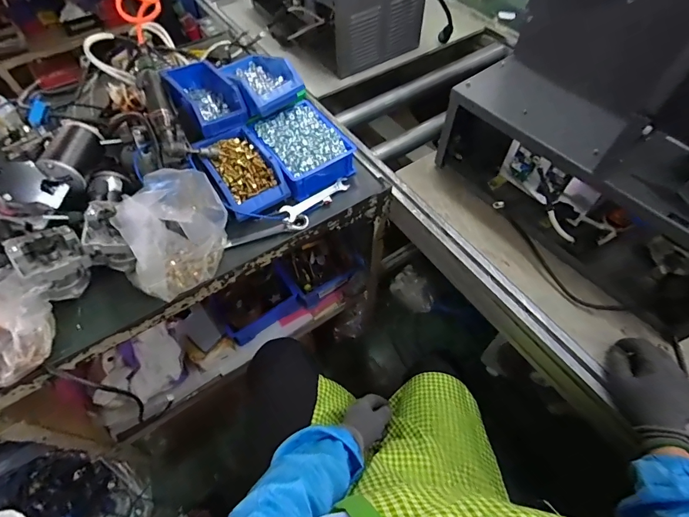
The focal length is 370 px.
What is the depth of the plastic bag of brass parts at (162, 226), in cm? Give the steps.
Edges: (169, 168), (169, 302)
True span across the line of sight ≈ 20.8 cm
Span in the image = 302 − 168 = 134 px
Depth = focal length × true span / span in the image = 370 × 20.8 / 134 = 57.4 cm
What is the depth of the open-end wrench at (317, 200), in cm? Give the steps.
Edges: (283, 219), (349, 186)
True span across the line of sight ≈ 14.5 cm
Span in the image = √((349 − 283)² + (219 − 186)²) = 74 px
Depth = focal length × true span / span in the image = 370 × 14.5 / 74 = 72.5 cm
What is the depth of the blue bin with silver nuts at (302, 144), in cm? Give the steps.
Edges: (287, 108), (327, 187)
True span across the line of sight ≈ 18.1 cm
Span in the image = √((327 − 287)² + (187 − 108)²) = 89 px
Depth = focal length × true span / span in the image = 370 × 18.1 / 89 = 75.2 cm
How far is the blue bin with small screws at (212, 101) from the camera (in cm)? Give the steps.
Edges: (189, 63), (220, 133)
True span across the line of sight ≈ 15.2 cm
Span in the image = √((220 − 189)² + (133 − 63)²) = 77 px
Depth = focal length × true span / span in the image = 370 × 15.2 / 77 = 73.0 cm
